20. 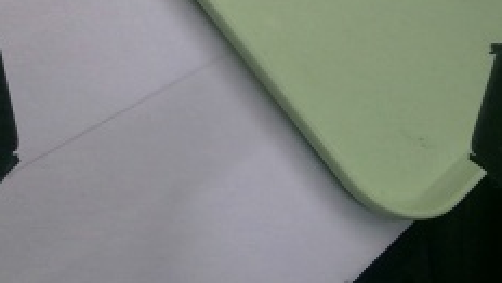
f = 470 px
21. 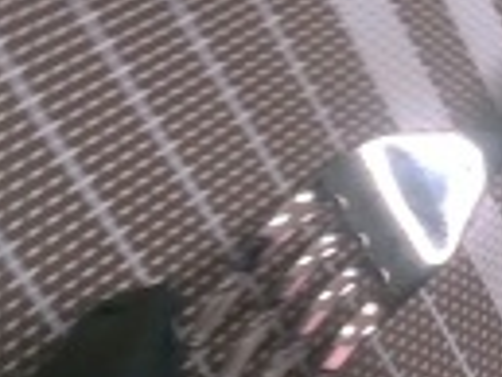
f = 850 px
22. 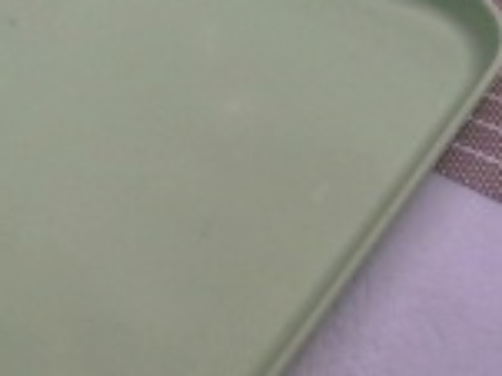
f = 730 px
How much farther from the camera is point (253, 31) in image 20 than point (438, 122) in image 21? 3.1 inches.
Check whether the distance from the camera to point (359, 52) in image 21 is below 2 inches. No.
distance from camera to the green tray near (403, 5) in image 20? 10.0 inches.
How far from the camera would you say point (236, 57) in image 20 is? 8.4 inches.
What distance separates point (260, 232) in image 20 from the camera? 7.3 inches.
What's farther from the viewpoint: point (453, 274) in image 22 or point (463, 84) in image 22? Point (463, 84) in image 22.
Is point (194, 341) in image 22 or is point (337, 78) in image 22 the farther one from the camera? Point (337, 78) in image 22.
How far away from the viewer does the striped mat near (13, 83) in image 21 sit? 4.1 inches.
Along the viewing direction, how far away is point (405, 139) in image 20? 8.8 inches.
